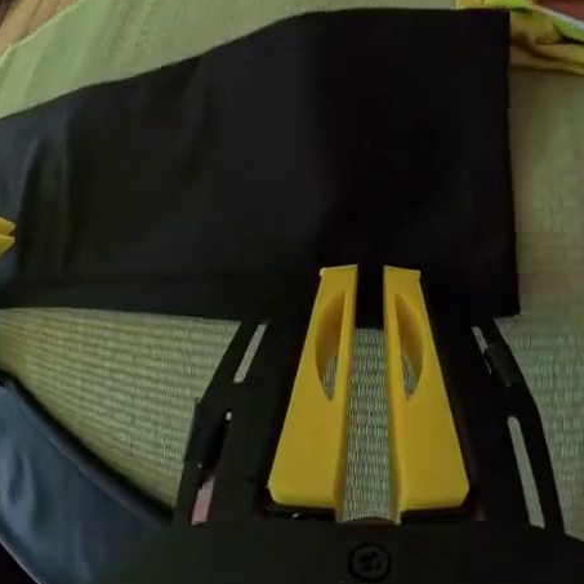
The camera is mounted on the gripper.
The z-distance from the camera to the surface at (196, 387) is 0.250 m.
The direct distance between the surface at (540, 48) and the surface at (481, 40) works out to 0.042 m.
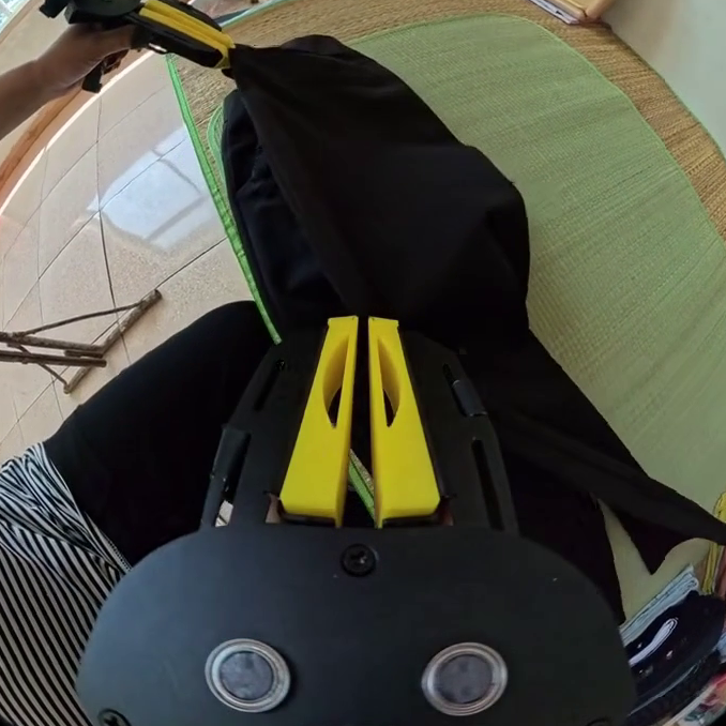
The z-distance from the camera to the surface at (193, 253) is 0.996 m.
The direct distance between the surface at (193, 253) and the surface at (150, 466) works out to 0.981 m.
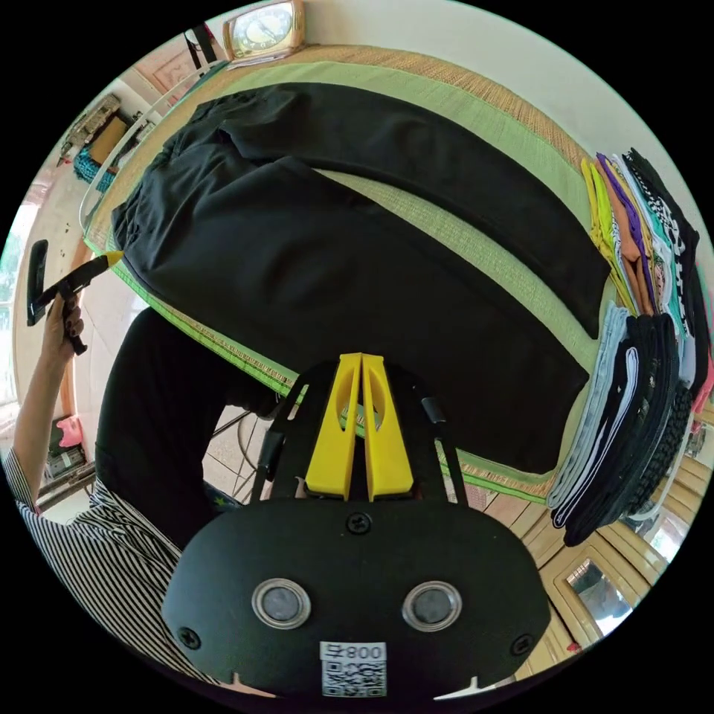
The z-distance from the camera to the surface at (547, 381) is 0.249 m.
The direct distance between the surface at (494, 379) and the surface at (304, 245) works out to 0.304 m.
